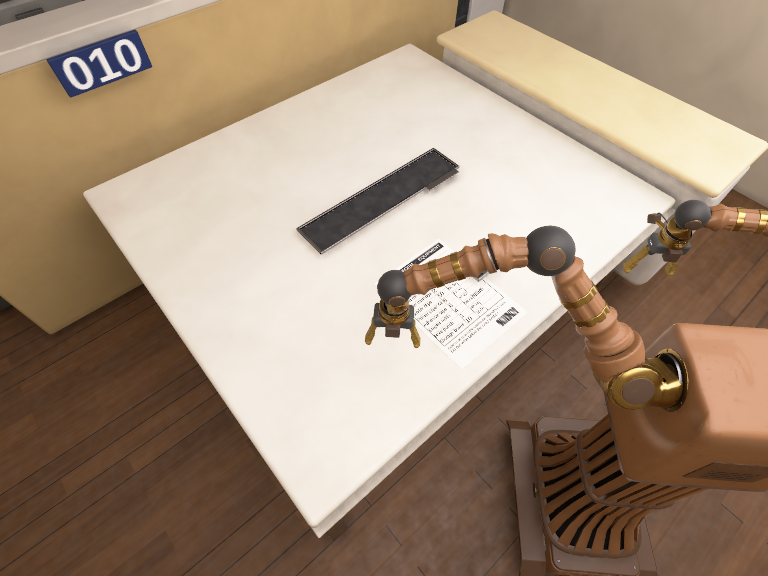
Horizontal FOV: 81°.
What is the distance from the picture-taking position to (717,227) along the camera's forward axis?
1036 millimetres

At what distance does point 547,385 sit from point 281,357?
4.287 feet

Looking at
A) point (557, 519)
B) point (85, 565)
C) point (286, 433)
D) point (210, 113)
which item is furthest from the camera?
point (210, 113)

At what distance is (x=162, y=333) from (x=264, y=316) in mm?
1078

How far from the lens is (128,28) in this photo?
5.201ft

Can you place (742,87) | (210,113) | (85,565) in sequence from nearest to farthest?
(85,565) < (210,113) < (742,87)

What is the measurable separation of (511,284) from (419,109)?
38.76 inches

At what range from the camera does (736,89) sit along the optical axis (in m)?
2.507

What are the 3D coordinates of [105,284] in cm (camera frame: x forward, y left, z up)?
(220.8, 136.4, 1.7)

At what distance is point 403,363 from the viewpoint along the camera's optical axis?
1.319 meters

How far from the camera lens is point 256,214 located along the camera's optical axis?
5.409 ft

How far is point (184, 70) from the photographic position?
180.8cm

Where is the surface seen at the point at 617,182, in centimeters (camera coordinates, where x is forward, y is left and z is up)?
(175.5, -90.9, 41.1)

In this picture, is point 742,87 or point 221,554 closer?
point 221,554

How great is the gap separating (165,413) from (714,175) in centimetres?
237.0

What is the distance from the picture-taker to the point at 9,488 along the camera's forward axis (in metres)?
1.806

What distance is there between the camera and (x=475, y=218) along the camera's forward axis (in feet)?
5.393

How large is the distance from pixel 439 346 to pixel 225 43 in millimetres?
1517

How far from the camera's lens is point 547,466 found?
1624mm

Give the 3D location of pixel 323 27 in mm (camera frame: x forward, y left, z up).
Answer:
(2101, 282, 1214)

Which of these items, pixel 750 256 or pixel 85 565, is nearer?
pixel 85 565

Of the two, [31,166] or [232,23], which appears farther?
[232,23]

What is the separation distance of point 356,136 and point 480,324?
39.37 inches
